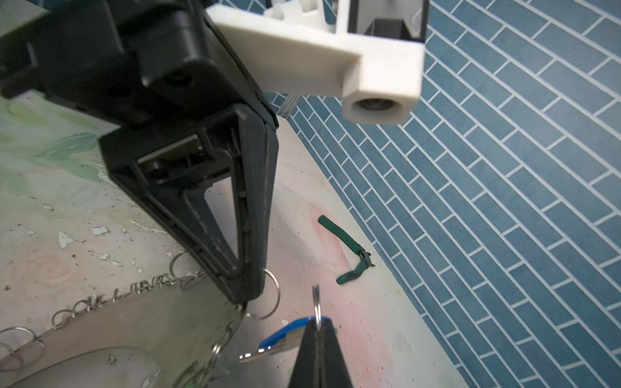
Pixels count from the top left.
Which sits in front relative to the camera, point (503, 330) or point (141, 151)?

point (141, 151)

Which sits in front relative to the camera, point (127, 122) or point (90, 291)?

point (127, 122)

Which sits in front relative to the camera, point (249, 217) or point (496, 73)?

point (249, 217)

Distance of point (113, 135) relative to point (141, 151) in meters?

0.014

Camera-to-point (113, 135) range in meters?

0.095

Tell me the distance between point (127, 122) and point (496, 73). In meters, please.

0.698

